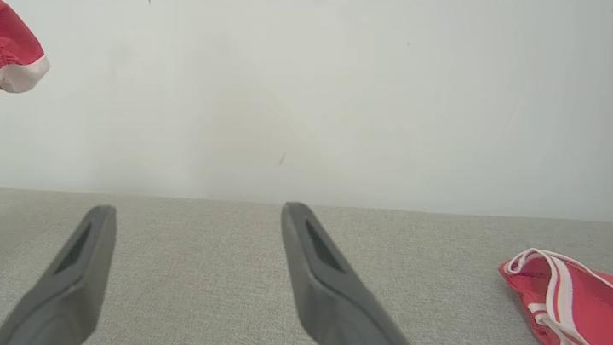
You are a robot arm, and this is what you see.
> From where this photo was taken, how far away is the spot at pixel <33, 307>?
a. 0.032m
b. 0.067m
b
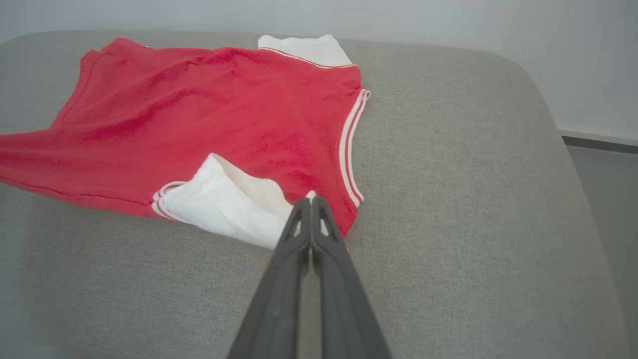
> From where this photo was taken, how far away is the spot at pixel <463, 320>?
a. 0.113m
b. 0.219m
b
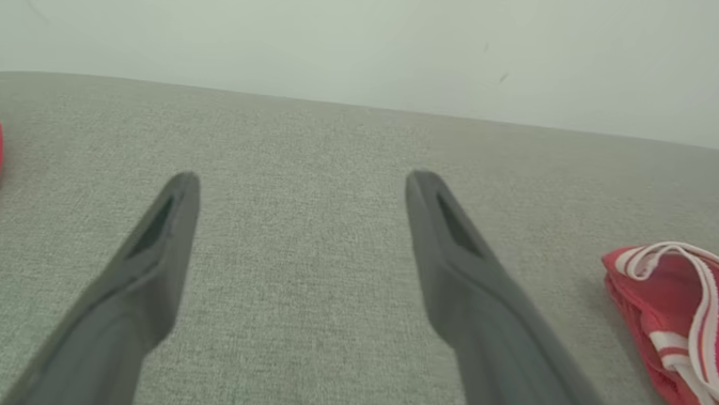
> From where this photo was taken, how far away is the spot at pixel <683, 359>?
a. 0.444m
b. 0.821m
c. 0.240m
c
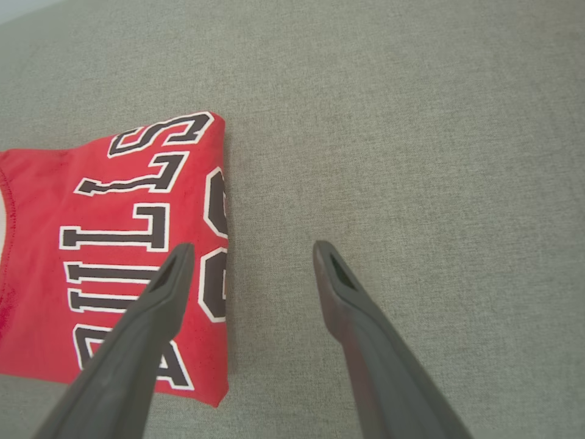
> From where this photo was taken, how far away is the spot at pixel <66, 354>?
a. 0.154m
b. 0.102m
a
